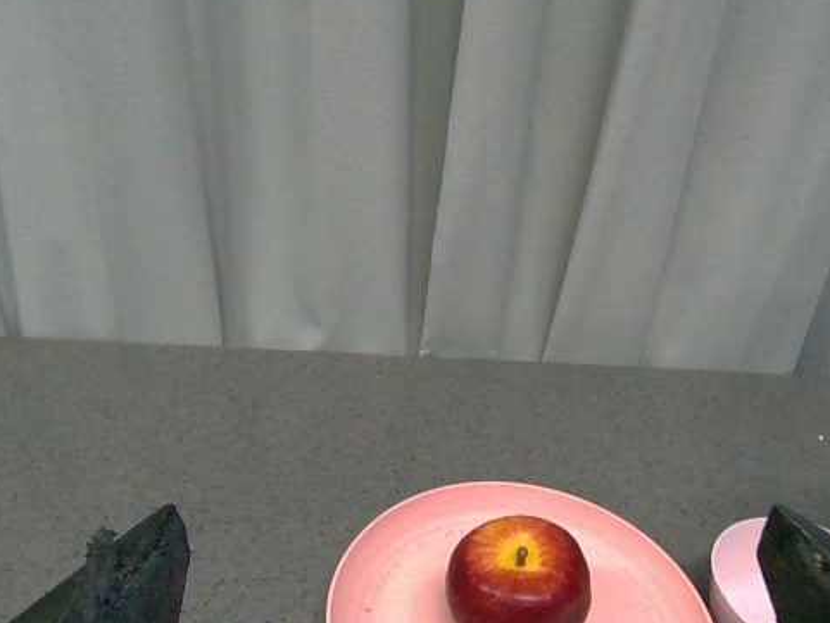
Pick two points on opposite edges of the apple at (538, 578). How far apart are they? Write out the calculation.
Real size ~ 7.8 cm
Endpoints: (456, 620), (584, 556)
Apparent size = sqrt((584 - 456)**2 + (620 - 556)**2) = 143 px
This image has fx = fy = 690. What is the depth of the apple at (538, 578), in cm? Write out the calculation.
Distance = focal length * real size / apparent size = 690 * 7.8 / 143 = 37.6 cm
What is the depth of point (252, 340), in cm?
71.9
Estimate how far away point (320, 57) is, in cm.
55.3
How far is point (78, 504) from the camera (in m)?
0.506
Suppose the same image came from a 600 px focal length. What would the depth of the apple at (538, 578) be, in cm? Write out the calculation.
Distance = focal length * real size / apparent size = 600 * 7.8 / 143 = 32.7 cm
